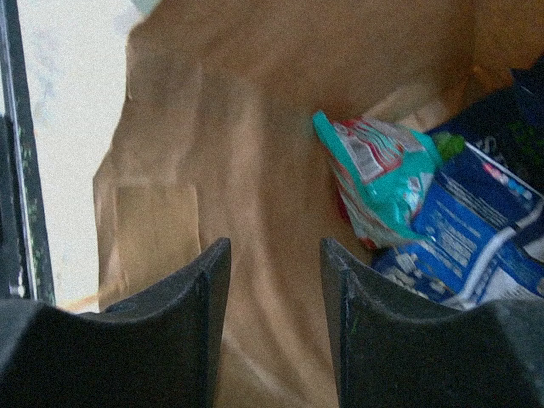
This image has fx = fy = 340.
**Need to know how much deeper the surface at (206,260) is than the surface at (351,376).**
27 mm

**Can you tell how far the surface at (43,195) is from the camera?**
296 mm

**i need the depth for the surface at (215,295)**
109 mm

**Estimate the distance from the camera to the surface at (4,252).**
275 mm

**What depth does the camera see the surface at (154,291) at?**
87 mm

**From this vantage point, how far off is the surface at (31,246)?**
280 mm

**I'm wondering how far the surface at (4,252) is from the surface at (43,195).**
56 mm

